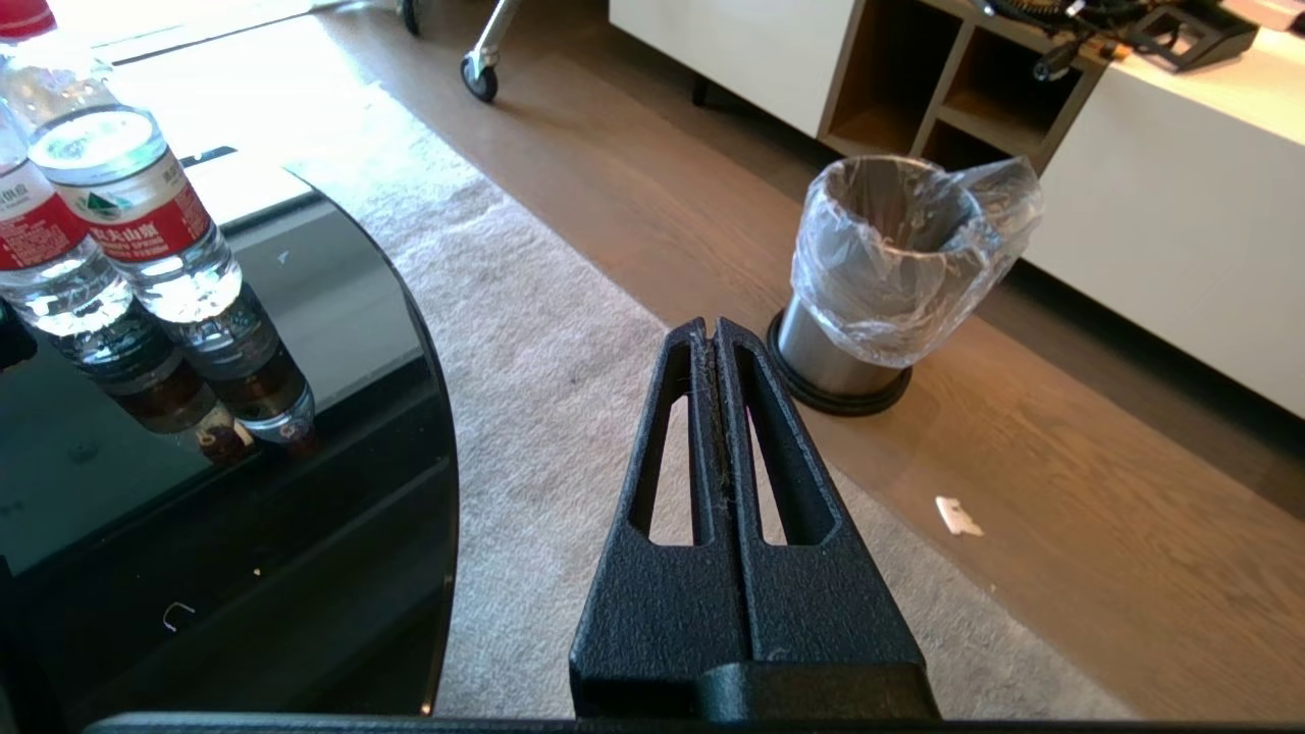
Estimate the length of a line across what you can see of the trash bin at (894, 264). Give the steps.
Actual size ≈ 23.8 cm
Opposite edges: (808, 191), (961, 321)
Apparent size = √((961 − 808)² + (321 − 191)²) = 201 px
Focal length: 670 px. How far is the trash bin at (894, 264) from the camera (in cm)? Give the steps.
Distance from the camera = focal length × actual size / apparent size = 670 × 23.8 / 201 = 79.3 cm
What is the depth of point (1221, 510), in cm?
91.0
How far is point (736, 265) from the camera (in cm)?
117.7
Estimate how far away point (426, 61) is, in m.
1.54
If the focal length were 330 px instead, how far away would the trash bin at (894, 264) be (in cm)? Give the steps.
Distance from the camera = focal length × actual size / apparent size = 330 × 23.8 / 201 = 39.1 cm
